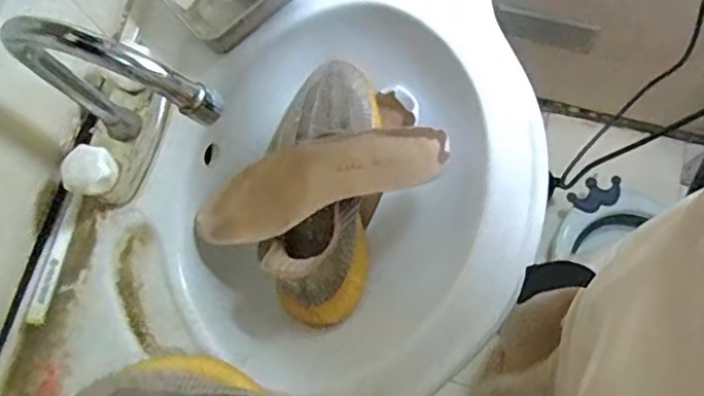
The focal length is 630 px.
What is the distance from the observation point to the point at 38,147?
1.823 feet

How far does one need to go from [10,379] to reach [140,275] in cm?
13.4

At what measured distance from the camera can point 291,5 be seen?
0.62 metres

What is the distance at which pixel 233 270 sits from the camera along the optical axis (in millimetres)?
626

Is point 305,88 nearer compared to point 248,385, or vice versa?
point 248,385

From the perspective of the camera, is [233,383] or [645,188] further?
[645,188]

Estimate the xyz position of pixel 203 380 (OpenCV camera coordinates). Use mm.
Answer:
(-114, 142, 503)

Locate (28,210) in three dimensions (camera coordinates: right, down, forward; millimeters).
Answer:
(-276, 10, 565)

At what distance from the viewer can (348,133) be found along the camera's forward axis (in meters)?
0.60

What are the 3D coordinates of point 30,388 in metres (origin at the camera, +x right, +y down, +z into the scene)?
(-0.269, 0.160, 0.558)

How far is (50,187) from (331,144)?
25.1 centimetres

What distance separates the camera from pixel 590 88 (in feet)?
3.93

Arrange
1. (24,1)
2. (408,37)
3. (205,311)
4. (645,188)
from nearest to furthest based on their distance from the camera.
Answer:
(24,1) < (205,311) < (408,37) < (645,188)

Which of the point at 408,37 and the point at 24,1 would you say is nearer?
the point at 24,1

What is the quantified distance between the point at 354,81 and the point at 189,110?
0.834 feet

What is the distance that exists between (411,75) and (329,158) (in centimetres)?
13.2

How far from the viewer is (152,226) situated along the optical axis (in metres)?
0.58

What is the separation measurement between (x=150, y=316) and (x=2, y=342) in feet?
0.42

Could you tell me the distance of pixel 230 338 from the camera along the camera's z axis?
1.824 ft

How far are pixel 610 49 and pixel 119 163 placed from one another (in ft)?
2.69

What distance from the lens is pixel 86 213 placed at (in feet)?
1.94

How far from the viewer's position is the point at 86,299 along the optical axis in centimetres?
56.8

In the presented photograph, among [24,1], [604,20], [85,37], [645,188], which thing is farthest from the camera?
[645,188]
